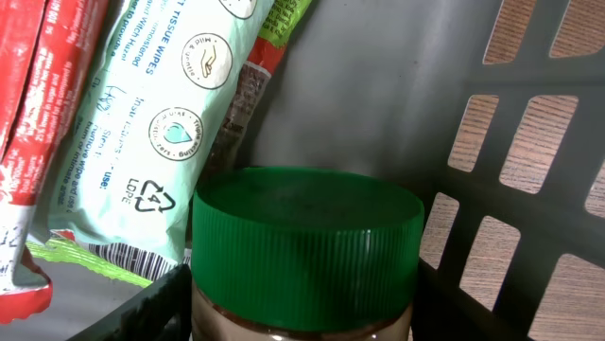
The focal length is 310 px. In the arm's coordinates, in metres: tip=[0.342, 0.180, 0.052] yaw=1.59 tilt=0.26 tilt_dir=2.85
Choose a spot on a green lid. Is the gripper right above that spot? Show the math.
Green lid: pixel (307, 233)
Going straight down, the gripper lands at: (292, 217)
Offset right in the picture ~ 0.000 m
Offset up in the picture ~ 0.027 m (measured parallel to the ground, though from here the point appears below the landing spot)
Picture right, in the arm's axes = (cos(yaw), sin(yaw)) = (cos(1.59), sin(1.59)) = (-0.019, 1.000)
Picture up, in the arm's axes = (-sin(yaw), cos(yaw)) = (-1.000, -0.019)
Move = offset right * picture right + offset up * picture up = 0.000 * (-0.019, 1.000) + 0.027 * (-1.000, -0.019) = (-0.027, -0.001) m
Goal = tip + move = (0.342, 0.180) + (-0.027, -0.001) = (0.315, 0.179) m
Distance to move = sqrt((-0.027)**2 + (-0.001)**2) = 0.027 m
Lined up (within 0.02 m)? 0.027 >= 0.02, so no
